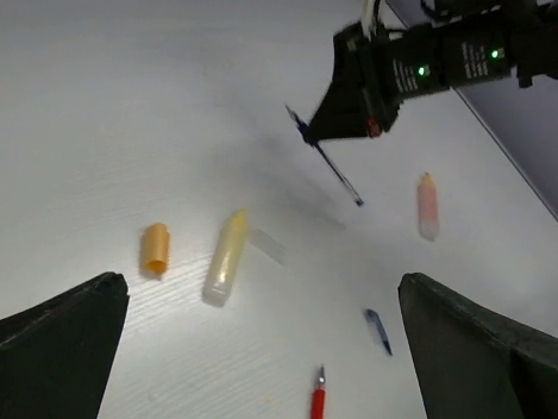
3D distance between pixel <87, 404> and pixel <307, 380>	32.2 cm.
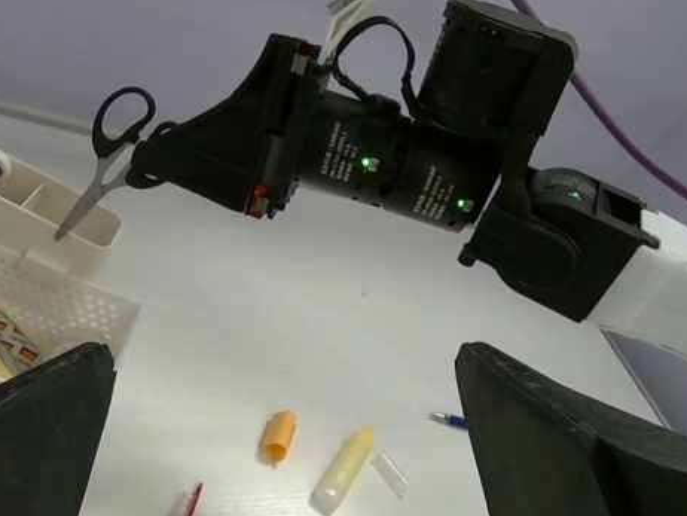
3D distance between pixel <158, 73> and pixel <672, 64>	73.0 cm.
